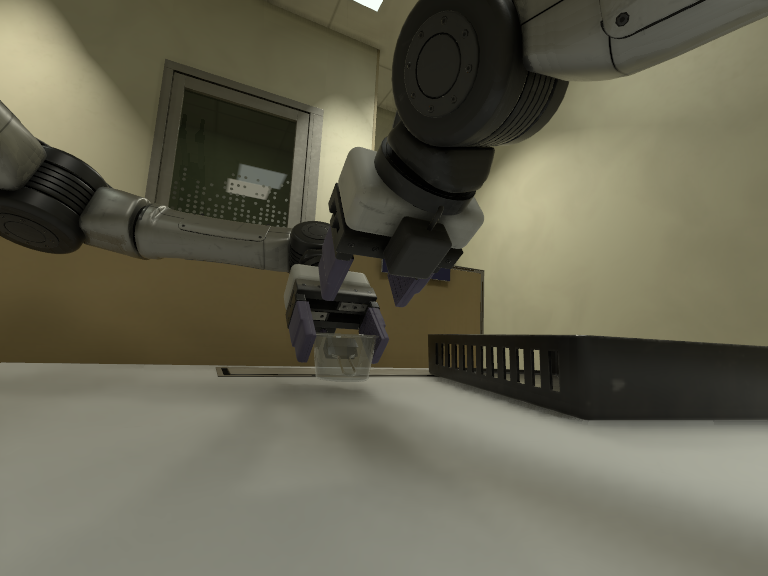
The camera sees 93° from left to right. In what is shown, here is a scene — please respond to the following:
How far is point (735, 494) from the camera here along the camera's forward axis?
5.72 inches

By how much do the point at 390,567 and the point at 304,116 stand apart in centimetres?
237.4

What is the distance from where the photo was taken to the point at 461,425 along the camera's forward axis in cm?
24.3

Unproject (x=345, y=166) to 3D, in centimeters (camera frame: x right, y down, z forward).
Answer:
(-2.6, -8.1, 24.5)

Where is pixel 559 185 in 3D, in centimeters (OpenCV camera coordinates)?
(111.0, -64.8, 231.2)

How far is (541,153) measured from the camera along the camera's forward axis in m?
2.47

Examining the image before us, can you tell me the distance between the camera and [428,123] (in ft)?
0.62

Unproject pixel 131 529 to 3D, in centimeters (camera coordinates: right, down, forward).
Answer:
(-6.8, 6.5, 9.8)

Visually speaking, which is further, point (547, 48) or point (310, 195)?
point (310, 195)

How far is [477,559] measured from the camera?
9.3 centimetres

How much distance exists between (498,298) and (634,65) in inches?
104.64

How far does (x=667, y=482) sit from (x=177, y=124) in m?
2.25

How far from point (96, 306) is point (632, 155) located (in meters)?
2.33

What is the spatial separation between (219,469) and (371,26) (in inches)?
106.23

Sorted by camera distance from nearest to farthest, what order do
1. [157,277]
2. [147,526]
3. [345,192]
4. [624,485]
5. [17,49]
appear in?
[147,526], [624,485], [345,192], [157,277], [17,49]

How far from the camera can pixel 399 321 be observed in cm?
84.5

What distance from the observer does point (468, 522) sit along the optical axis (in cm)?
11.2

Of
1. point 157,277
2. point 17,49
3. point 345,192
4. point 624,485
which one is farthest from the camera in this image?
point 17,49

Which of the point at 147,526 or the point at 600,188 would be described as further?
the point at 600,188

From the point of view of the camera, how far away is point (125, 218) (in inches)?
17.32

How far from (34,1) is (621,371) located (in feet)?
8.53

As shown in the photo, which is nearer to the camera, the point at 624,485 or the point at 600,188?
the point at 624,485

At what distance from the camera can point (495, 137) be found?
194 millimetres
